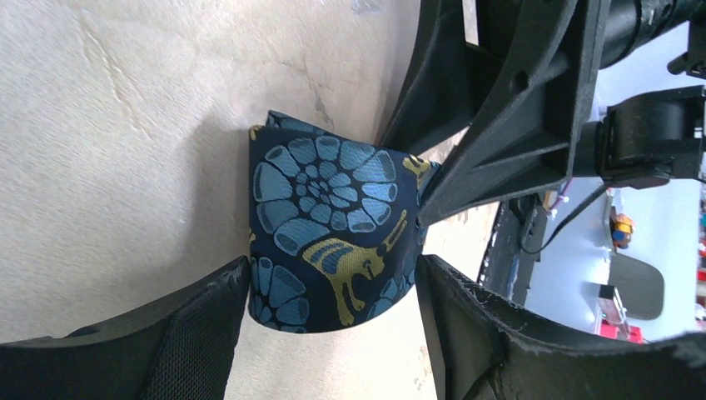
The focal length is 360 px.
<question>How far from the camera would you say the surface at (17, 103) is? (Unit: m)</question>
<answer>0.108 m.</answer>
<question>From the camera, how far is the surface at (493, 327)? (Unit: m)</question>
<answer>0.079 m.</answer>
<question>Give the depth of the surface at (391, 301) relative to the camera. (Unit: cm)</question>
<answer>14.4 cm.</answer>
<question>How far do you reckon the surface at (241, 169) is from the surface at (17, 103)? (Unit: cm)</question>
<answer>7.6 cm.</answer>
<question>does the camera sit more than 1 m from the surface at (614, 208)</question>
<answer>Nope.</answer>
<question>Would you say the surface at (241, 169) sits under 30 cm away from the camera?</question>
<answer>Yep.</answer>
